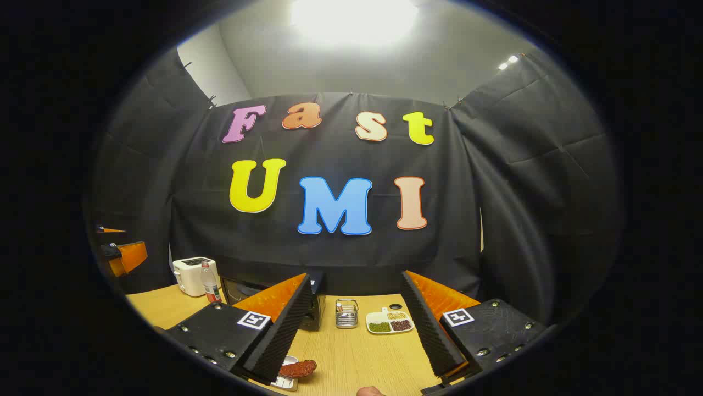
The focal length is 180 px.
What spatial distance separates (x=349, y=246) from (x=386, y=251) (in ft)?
0.574

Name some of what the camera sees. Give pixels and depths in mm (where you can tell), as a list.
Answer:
- small white plate [285,381]
- oven [316,307]: 424 mm

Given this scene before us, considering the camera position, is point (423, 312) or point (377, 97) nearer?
point (423, 312)

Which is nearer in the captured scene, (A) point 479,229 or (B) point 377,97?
(A) point 479,229

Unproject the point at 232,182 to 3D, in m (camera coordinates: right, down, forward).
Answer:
(-0.663, -0.122, 0.796)

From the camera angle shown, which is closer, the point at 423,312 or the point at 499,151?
the point at 423,312

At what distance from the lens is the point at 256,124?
0.883m

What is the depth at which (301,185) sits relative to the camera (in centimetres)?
81.6

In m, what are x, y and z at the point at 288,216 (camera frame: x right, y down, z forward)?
(-0.306, 0.077, 0.786)

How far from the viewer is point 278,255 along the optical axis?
2.443ft

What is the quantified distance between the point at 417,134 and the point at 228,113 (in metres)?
1.324

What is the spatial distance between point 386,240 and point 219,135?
1278mm

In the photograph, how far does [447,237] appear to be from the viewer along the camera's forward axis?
2.571 ft

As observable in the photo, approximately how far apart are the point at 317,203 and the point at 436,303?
75.4 centimetres

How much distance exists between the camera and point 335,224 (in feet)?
2.582

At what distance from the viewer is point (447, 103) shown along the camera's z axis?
1117 millimetres

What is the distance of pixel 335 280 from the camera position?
73.4cm

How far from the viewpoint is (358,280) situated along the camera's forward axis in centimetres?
74.0
